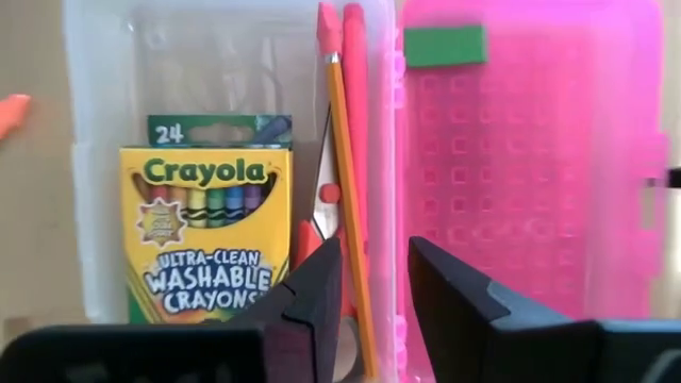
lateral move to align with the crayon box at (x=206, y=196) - Left: 7.2 centimetres
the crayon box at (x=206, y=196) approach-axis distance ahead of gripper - 4.4 centimetres
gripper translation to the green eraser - Right: 3.8 centimetres, up: 6.4 centimetres and forward: 10.3 centimetres
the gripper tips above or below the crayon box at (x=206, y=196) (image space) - Below
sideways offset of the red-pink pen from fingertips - Left: 0.7 centimetres
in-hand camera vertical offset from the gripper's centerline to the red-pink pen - Up: 5.7 centimetres
